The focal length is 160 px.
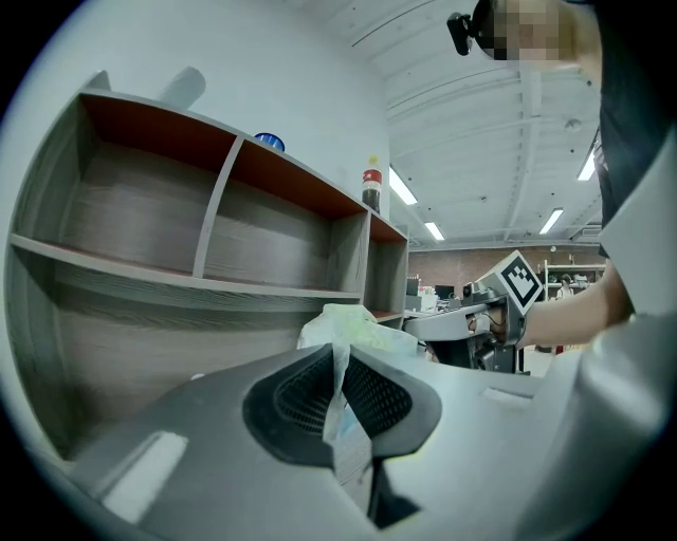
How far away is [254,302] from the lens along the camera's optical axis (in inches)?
12.15

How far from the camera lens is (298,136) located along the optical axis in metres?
0.379

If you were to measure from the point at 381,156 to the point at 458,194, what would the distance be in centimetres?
275.3

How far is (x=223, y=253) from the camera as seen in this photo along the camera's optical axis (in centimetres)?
27.2

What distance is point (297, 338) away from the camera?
1.255 feet

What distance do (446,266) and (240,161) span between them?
17.404 ft

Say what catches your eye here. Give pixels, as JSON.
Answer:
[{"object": "pack", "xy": [359, 324]}]

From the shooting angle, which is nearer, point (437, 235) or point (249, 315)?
point (249, 315)

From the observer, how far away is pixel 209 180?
0.773 ft

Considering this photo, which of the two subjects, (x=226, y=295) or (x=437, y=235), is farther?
(x=437, y=235)

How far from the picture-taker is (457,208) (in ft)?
9.319

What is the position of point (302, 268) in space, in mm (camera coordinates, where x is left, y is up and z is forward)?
(93, -3, 401)

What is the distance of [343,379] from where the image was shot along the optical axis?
9.9 centimetres

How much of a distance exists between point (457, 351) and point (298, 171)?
0.381 m

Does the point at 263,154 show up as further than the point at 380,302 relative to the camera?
No

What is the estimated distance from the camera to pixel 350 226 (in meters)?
0.412

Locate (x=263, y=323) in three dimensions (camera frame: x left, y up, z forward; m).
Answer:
(0.165, -0.125, 0.324)

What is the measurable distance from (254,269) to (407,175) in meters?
2.822
